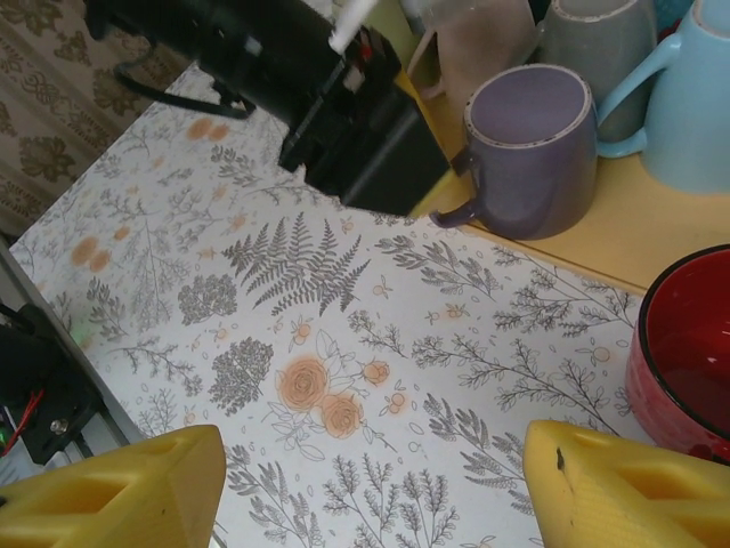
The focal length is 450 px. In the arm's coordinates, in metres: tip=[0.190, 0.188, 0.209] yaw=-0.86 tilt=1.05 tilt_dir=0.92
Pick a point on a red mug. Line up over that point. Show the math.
Red mug: at (690, 344)
Where the gripper would land: (494, 515)
Gap right in the image ≈ 0.123 m
Gap up in the image ≈ 0.077 m
Image right, in the arm's axes = (cos(yaw), sin(yaw)) = (cos(-0.86), sin(-0.86)) = (0.652, -0.758)
Image up, in the arm's axes = (-sin(yaw), cos(yaw)) = (0.758, 0.652)
Move = gap right · image right + gap up · image up = 0.123 · (0.652, -0.758) + 0.077 · (0.758, 0.652) = (0.139, -0.043) m
Target = tip + move = (0.190, 0.188) + (0.139, -0.043) = (0.329, 0.145) m
Distance to move = √(0.139² + (-0.043)²) = 0.145 m
Already lined up (within 0.02 m)? 0.145 ≥ 0.02, so no
